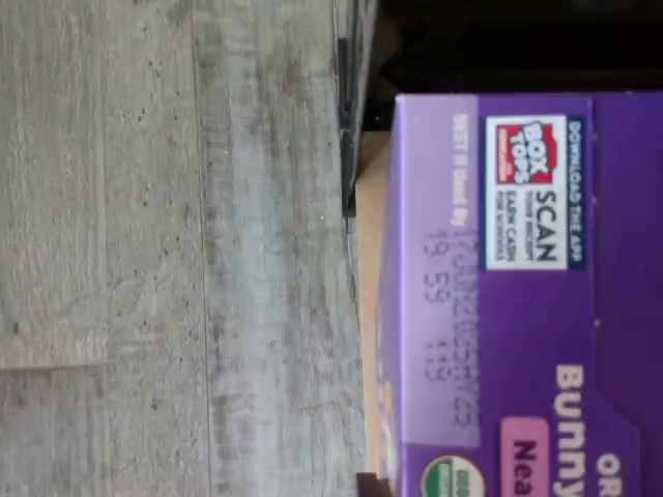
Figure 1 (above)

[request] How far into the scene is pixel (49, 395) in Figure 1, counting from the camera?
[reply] 36.5 centimeters.
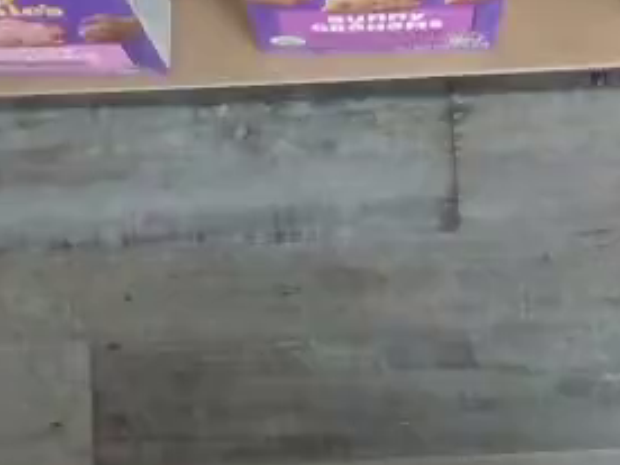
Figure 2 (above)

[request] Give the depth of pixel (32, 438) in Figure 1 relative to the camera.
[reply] 36.2 centimeters.
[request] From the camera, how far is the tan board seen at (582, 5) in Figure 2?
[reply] 81.1 centimeters.
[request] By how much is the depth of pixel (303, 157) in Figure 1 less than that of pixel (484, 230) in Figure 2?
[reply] 48.2 centimeters.
